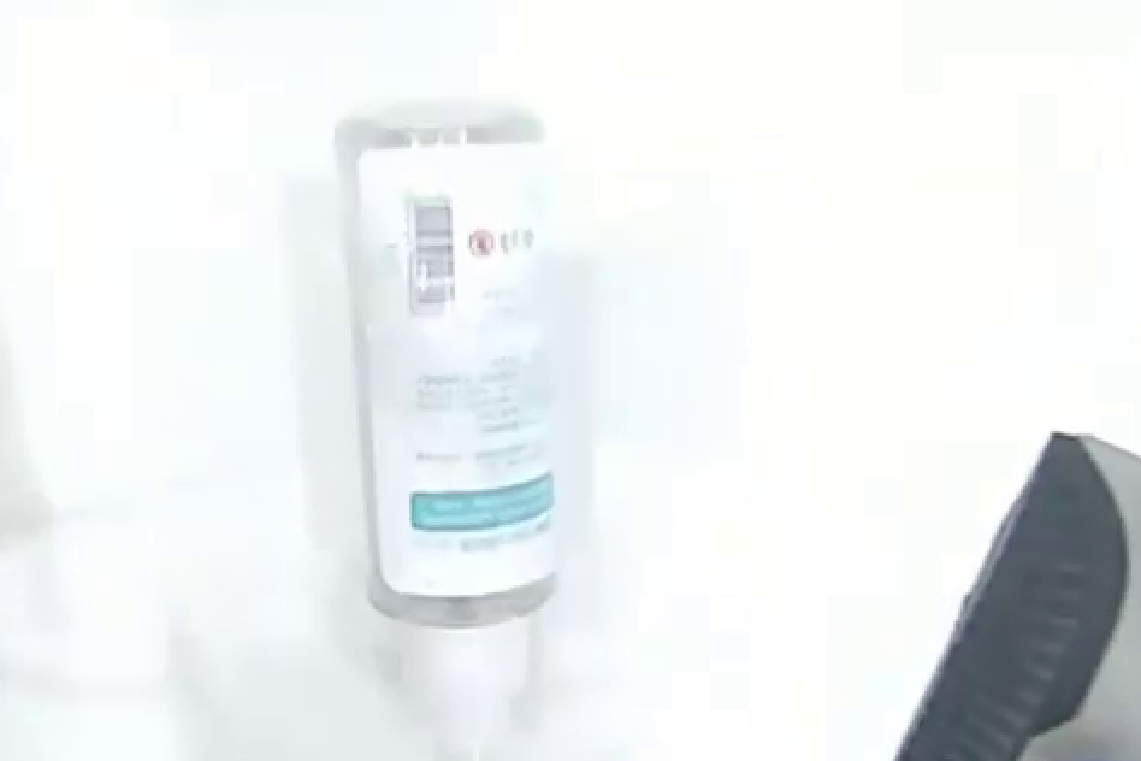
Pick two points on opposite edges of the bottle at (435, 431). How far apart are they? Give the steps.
True size ≈ 3.6 cm
Endpoints: (361, 437), (551, 424)
Size in pixels = √((551 - 361)² + (437 - 424)²) = 190 px
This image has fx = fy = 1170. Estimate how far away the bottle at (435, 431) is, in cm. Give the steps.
Depth = focal length × true size / size in pixels = 1170 × 3.6 / 190 = 22.2 cm
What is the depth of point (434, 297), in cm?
20.7
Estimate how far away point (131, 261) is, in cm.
24.9
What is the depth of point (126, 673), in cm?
27.4
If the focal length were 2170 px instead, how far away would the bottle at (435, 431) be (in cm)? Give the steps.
Depth = focal length × true size / size in pixels = 2170 × 3.6 / 190 = 41.1 cm
